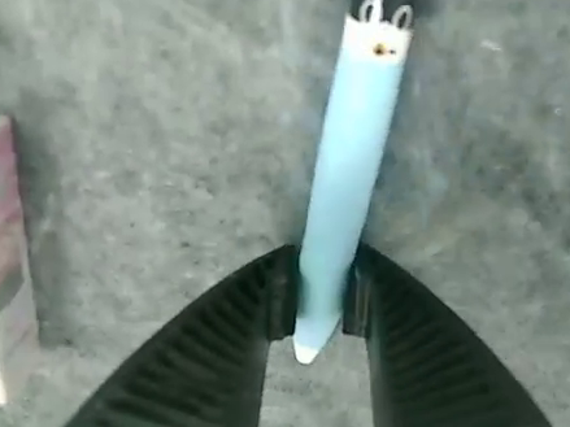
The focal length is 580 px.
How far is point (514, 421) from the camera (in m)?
0.083
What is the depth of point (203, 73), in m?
0.104
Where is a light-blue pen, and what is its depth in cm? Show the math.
Pixel: (356, 140)
Edge pixels: (328, 99), (392, 116)
Span in the image = √((392 − 328)² + (116 − 99)²) = 66 px
Physical span ≈ 1.1 cm
Distance from the camera = focal length × physical span / span in the image = 580 × 1.1 / 66 = 9.7 cm
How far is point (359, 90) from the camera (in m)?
0.094
